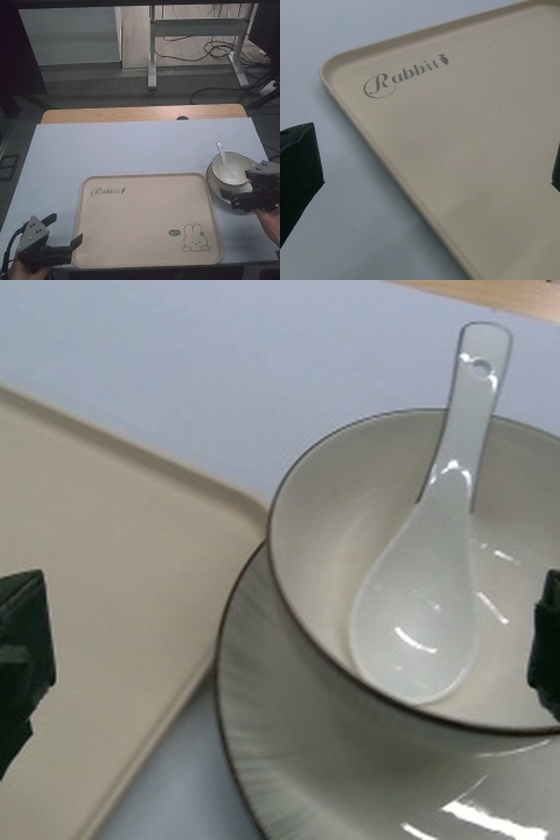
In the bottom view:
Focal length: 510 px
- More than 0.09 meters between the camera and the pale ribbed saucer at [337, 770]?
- yes
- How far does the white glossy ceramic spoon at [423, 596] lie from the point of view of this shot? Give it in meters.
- Depth: 0.186 meters.
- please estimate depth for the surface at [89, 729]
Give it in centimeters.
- I'd say 18.6 centimeters.
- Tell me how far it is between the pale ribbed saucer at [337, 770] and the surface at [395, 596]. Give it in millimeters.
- About 64 millimeters apart.
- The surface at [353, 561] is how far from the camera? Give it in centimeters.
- 19.4 centimeters or so.
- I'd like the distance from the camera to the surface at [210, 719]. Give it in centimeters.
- Around 19.1 centimeters.
